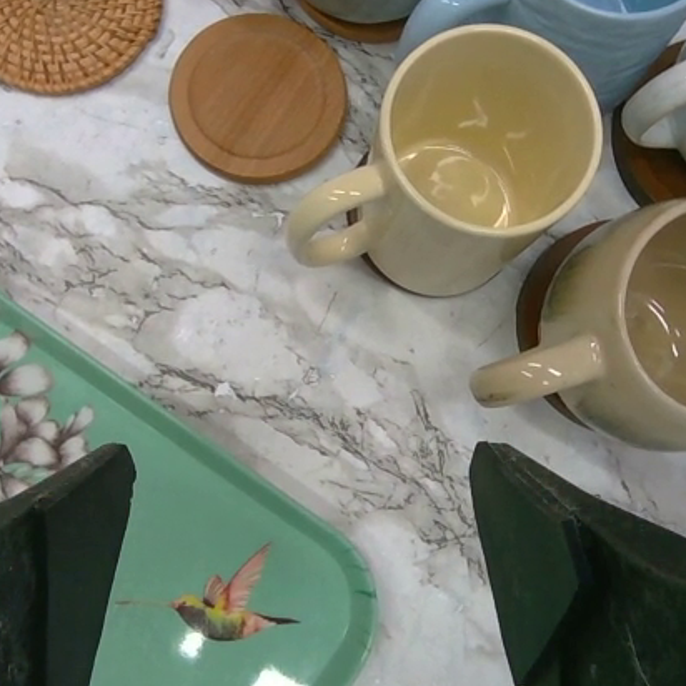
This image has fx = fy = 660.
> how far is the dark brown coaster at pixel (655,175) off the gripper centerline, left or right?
17.4 cm right.
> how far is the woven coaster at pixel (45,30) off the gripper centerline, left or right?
13.4 cm left.
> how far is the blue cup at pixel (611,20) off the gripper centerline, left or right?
11.9 cm right.
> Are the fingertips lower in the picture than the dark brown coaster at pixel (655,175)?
Yes.
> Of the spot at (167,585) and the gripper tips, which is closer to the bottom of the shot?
The spot at (167,585).
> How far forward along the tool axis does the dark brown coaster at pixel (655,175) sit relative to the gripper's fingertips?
~20.3 cm.
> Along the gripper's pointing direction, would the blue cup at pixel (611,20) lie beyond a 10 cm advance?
Yes.
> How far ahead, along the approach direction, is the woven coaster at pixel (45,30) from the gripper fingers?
~26.6 cm.
